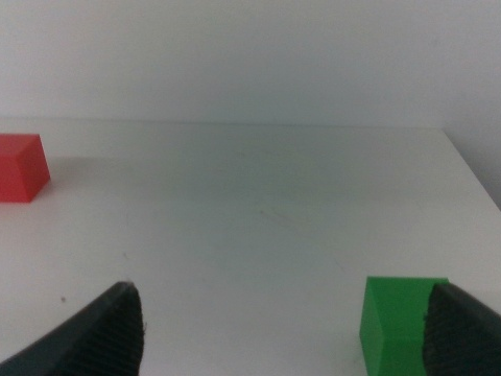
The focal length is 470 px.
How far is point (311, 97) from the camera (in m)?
0.624
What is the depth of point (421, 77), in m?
0.605
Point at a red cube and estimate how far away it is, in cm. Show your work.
Pixel: (7, 166)
Opposite edges: (6, 134), (6, 203)
Span in pixels = 203 − 134 = 69 px
True span ≈ 6.8 cm
Distance = focal length × true span / span in pixels = 470 × 6.8 / 69 = 46.3 cm
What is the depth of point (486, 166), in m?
0.659
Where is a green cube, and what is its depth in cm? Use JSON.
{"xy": [402, 321], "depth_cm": 25.3}
